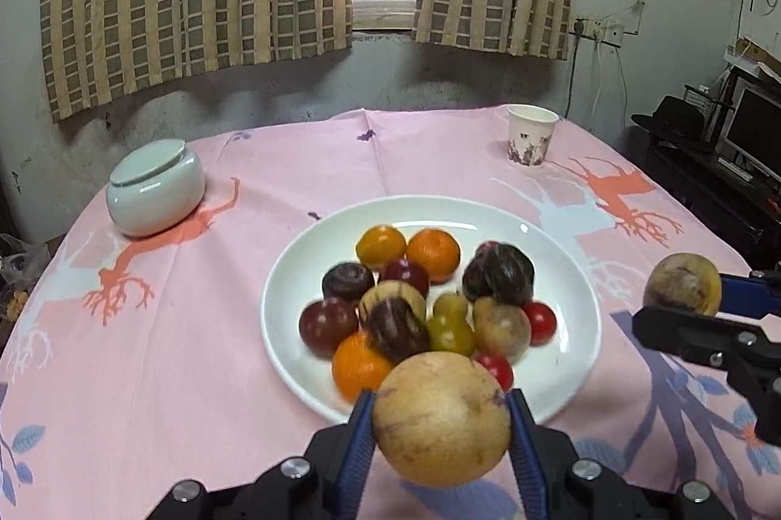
Suppose the picture is drawn on a screen starting at its top row. Which shows up first, the round tan fruit at 442,417 or the pale green lidded jar at 153,191?
the pale green lidded jar
Which way, left or right in the camera's view, would the paper cup at 529,133 move if kicked on the side turned away from the pale green lidded jar at 153,191?
left
With left and right reversed by mistake, which of the round tan fruit at 442,417 or the pale green lidded jar at 153,191 would be picked as 'the one on the left'?
the round tan fruit
Rotating the picture 90 degrees counterclockwise, which would sit farther left, the paper cup at 529,133 or the round tan fruit at 442,417?
the paper cup
Does the left side of the frame lie nearer to the white plate at 574,304 than the right side does?
no
